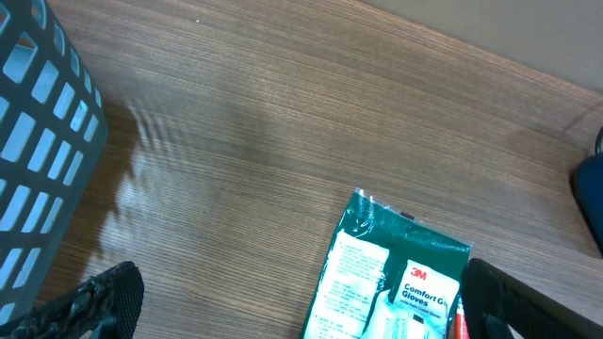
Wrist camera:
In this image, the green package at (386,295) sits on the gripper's right.
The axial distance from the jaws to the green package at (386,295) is 131 millimeters.
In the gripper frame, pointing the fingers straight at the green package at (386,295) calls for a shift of 78 millimeters to the right and 155 millimeters down.
